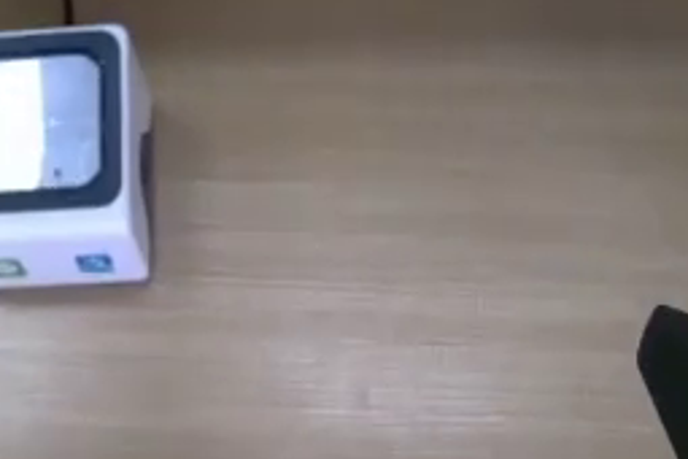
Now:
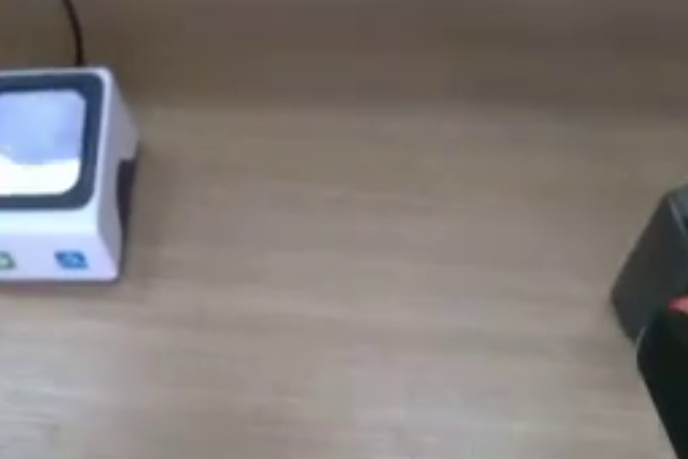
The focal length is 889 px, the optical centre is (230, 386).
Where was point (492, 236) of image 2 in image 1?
[577, 205]
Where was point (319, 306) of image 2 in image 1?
[388, 300]
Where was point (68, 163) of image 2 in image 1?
[83, 147]
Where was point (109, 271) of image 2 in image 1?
[139, 272]
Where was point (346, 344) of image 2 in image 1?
[424, 344]
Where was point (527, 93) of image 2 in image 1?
[600, 28]
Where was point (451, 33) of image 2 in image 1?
out of view
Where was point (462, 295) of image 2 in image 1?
[551, 279]
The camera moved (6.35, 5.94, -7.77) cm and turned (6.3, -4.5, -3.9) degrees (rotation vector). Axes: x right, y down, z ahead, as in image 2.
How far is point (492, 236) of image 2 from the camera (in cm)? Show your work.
Match in image 1: (577, 205)
Lens distortion: small
Corrected for the turn = (577, 205) rotated by (-6.3, 4.5, 3.9) degrees = (663, 327)
Parallax in x = 663 - 492 = 171 px
Pixels from centre = 663 - 230 = 433 px
Depth = (focal length × move right - pixels from centre × move ahead) / parallax = (889 × 6.35 - 433 × (-7.77)) / 171 = (5645.15 - (-3364.41)) / 171 = 9009.56 / 171 = 52.7 cm
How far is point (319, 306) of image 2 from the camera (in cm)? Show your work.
Match in image 1: (388, 300)
Lens distortion: small
Corrected for the turn = (388, 300) rotated by (-6.3, 4.5, 3.9) degrees = (463, 411)
Parallax in x = 463 - 319 = 144 px
Pixels from centre = 463 - 230 = 233 px
Depth = (focal length × move right - pixels from centre × move ahead) / parallax = (889 × 6.35 - 233 × (-7.77)) / 144 = (5645.15 - (-1810.41)) / 144 = 7455.56 / 144 = 51.8 cm
